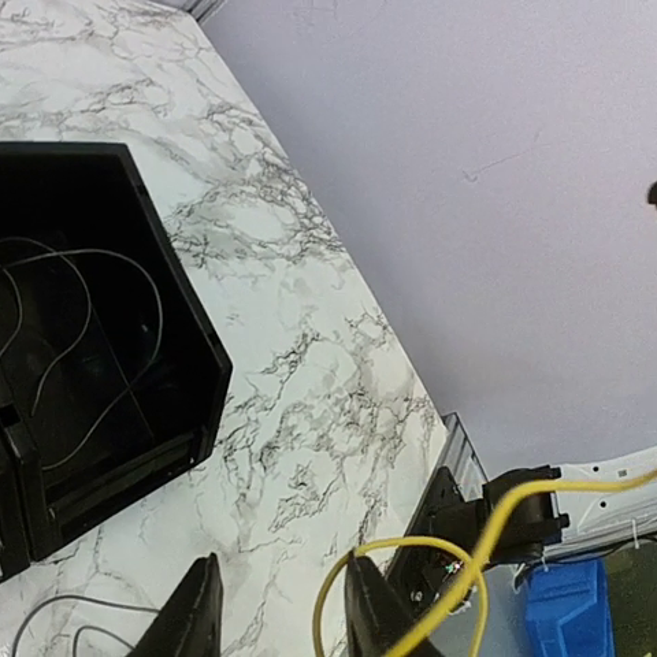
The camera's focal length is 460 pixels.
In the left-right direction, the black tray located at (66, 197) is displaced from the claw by five inches to the left.
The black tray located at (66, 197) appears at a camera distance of nine inches.
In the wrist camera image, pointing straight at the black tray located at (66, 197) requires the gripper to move up.
